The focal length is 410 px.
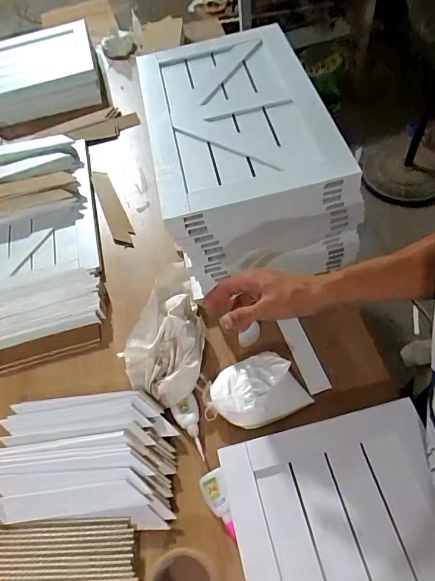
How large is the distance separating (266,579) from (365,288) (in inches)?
14.60

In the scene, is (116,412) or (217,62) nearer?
(116,412)

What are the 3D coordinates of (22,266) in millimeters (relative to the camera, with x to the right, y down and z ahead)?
(-401, -48, 833)

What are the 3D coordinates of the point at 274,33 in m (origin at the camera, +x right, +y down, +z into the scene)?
(0.109, -0.488, 0.772)

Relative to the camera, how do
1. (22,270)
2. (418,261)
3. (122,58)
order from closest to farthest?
(418,261) < (22,270) < (122,58)

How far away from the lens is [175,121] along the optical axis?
649 millimetres

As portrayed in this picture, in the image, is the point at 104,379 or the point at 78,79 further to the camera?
the point at 78,79

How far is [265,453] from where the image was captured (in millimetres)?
546

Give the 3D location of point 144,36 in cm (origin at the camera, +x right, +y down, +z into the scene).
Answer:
(-24.4, -84.4, 134.8)

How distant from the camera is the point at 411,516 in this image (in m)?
0.49

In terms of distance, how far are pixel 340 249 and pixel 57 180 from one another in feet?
2.15

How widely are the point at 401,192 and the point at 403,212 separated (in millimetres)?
104

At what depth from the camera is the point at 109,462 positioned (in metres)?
0.58

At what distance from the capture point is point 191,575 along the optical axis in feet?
1.74

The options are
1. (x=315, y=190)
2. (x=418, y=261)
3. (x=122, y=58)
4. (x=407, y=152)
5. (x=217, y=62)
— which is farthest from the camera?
(x=407, y=152)

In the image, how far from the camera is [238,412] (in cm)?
60.5

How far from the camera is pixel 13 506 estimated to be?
1.891ft

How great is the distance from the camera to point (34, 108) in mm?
1185

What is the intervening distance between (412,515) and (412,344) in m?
0.26

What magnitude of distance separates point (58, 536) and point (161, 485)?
0.505 ft

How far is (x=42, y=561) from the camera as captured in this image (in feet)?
1.80

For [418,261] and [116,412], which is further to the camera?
[116,412]

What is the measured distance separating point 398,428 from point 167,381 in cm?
33.9
